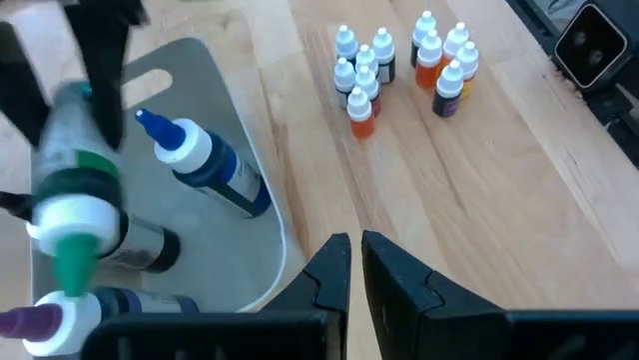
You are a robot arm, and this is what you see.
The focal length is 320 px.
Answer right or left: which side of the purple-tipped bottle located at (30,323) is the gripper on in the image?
Right.
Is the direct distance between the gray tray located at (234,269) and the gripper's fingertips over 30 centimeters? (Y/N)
N.
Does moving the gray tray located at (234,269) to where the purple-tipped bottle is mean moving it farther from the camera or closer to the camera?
Closer.
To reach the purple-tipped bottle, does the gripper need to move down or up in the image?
Down.
